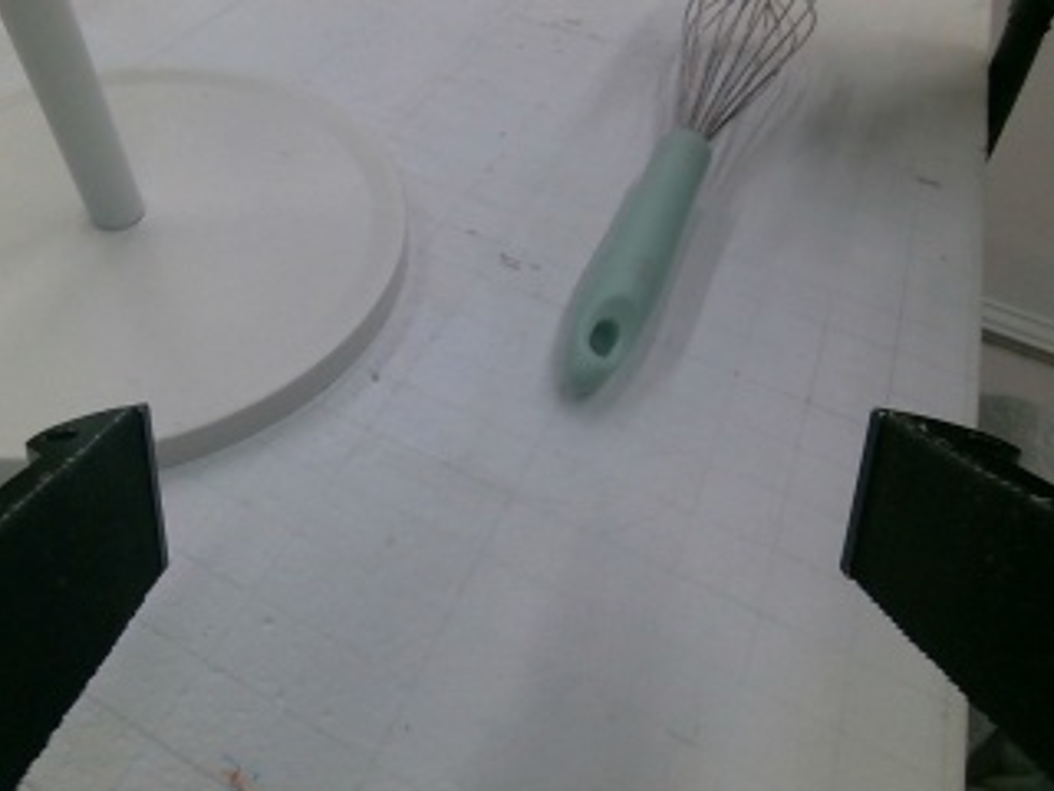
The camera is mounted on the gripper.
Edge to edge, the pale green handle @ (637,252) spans 2.6 cm.
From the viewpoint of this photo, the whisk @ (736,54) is 37.7 cm away.
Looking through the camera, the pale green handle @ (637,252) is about 23.8 cm away.
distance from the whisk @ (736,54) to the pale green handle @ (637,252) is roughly 21.4 cm
